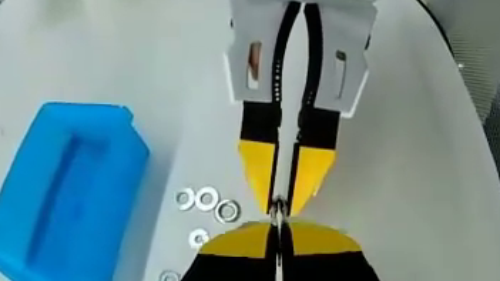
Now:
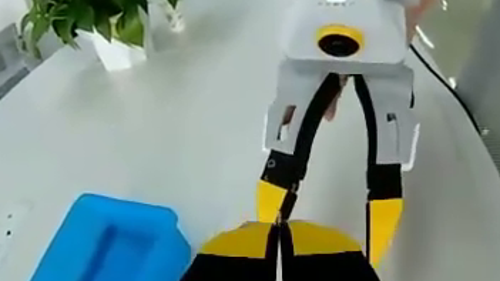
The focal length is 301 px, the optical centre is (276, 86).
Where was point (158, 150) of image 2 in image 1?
[123, 57]
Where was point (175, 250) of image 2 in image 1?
[132, 151]
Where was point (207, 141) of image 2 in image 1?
[170, 45]
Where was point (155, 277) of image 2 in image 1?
[112, 181]
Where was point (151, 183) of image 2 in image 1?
[114, 89]
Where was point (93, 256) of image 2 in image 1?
[57, 169]
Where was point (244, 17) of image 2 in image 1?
out of view
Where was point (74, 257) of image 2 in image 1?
[39, 172]
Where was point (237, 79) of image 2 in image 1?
out of view
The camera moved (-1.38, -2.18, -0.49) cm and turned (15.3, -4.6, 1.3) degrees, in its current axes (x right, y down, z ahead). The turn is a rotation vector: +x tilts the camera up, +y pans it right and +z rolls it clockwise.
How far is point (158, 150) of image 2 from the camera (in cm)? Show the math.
Same point in image 1: (123, 57)
Lens distortion: too large to triangulate
Depth by eye ≈ 36.7 cm
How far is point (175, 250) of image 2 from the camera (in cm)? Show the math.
Same point in image 1: (132, 151)
Lens distortion: too large to triangulate
Depth by eye ≈ 21.2 cm
